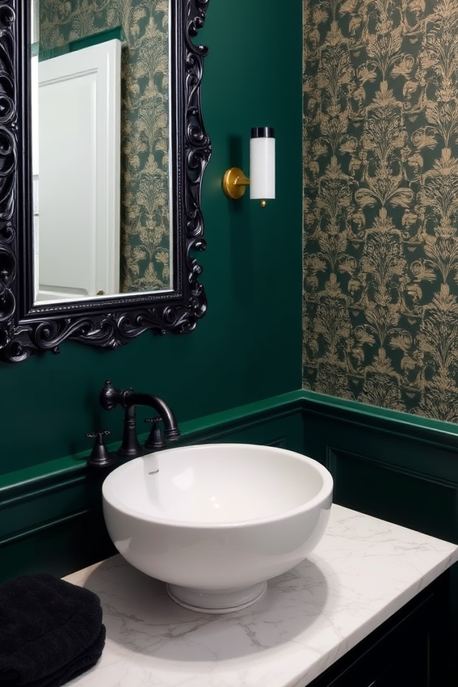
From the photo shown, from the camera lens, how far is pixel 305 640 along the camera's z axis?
3.95 feet

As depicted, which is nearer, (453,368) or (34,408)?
(34,408)

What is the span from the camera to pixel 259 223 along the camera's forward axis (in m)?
1.98

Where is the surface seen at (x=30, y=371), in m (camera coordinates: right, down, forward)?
(-0.40, 0.05, 1.46)

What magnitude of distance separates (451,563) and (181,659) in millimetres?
608

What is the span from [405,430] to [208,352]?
0.57 meters

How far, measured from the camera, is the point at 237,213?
1.91m

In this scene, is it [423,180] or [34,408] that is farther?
[423,180]

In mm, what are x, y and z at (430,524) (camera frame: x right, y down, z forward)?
(533, 473, 1926)

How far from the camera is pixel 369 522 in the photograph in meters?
1.64

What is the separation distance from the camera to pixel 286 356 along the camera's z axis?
2135 millimetres

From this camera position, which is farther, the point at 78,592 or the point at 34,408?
the point at 34,408

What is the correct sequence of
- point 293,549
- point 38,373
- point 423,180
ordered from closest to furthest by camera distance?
point 293,549, point 38,373, point 423,180

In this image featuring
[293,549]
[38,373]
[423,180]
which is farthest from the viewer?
[423,180]

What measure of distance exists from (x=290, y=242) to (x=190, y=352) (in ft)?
1.70

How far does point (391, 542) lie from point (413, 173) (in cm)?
93

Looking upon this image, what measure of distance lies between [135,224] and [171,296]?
20 centimetres

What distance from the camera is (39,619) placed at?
1.14 meters

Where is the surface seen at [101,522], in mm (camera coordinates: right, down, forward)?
(-272, 378, 1561)

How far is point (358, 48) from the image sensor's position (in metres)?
1.91

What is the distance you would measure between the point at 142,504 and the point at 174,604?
201mm

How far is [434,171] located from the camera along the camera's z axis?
1.80m

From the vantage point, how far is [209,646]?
3.92 feet
